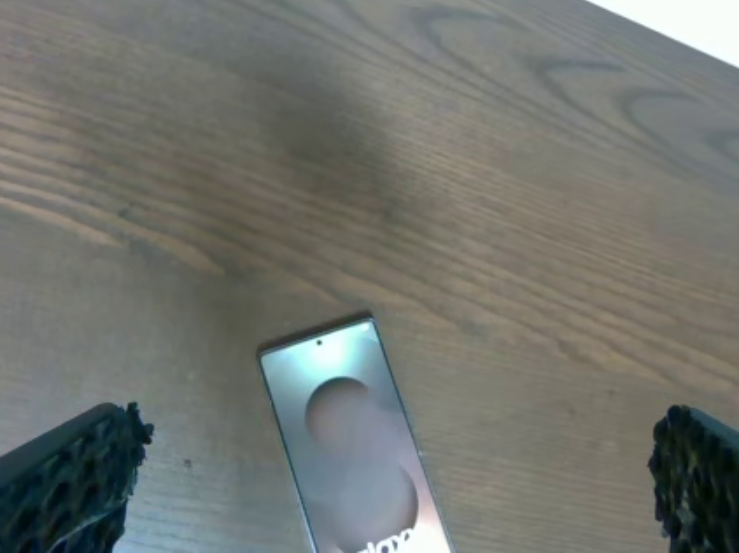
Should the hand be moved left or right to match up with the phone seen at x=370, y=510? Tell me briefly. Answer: Going by the photo, left.
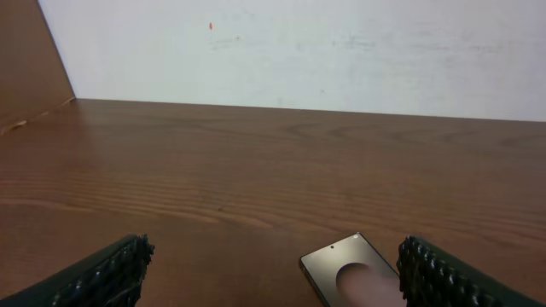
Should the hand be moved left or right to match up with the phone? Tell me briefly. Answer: Going by the photo, right.
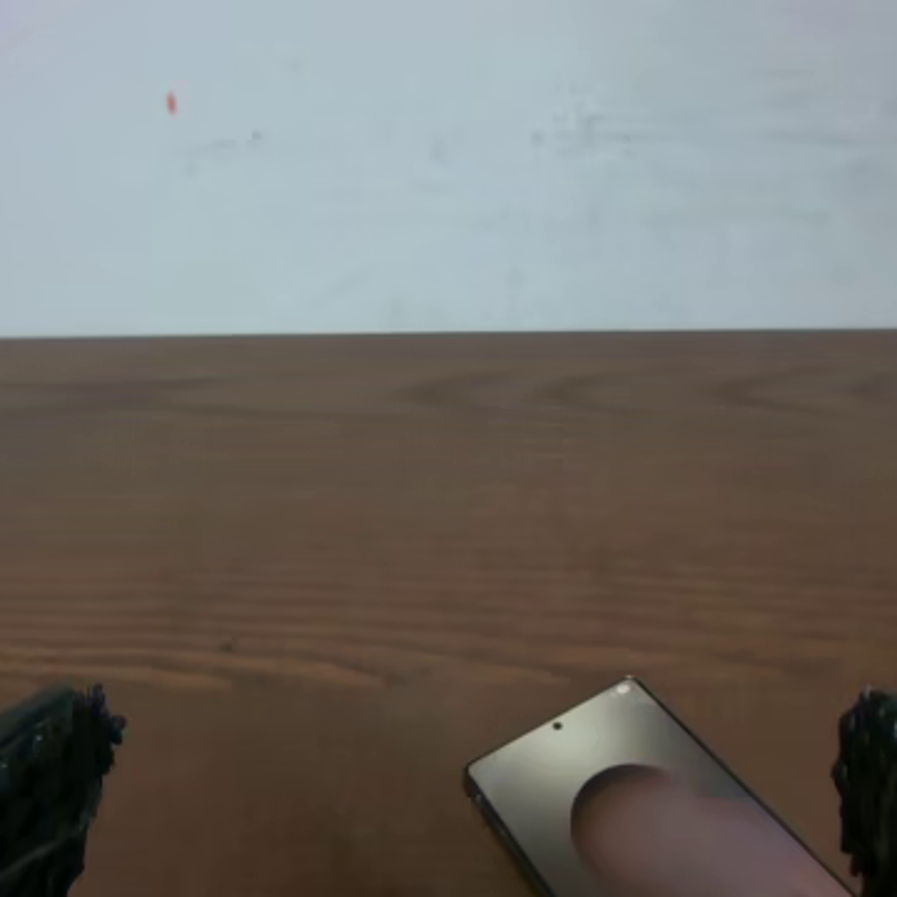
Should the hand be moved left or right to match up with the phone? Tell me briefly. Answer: Going by the photo, right.
